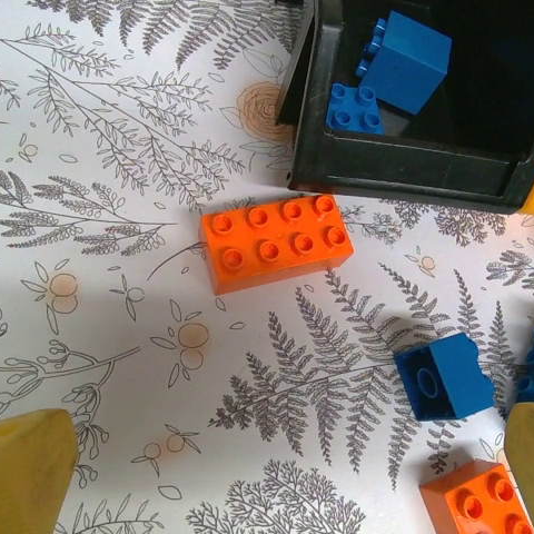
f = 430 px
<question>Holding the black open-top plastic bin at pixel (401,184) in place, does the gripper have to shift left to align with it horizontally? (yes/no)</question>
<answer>No</answer>
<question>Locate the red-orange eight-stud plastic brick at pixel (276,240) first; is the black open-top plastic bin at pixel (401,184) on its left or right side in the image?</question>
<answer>Right</answer>
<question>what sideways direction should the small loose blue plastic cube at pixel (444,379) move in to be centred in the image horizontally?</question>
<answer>Left</answer>
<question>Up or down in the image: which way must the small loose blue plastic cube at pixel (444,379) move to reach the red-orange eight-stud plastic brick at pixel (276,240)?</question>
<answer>Up</answer>
